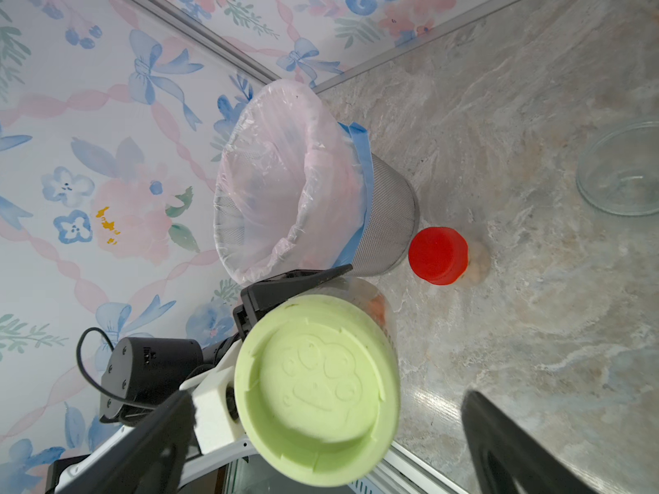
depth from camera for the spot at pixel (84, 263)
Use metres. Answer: The spot at pixel (84, 263) sits about 0.566m away.
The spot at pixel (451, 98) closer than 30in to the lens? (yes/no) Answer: Yes.
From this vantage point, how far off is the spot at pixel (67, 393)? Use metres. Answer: 0.566m or so.
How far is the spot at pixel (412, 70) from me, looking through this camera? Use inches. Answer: 22.5in.
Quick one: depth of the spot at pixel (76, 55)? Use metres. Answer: Close to 0.549m.
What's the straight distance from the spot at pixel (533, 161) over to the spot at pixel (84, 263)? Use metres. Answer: Just about 0.823m.
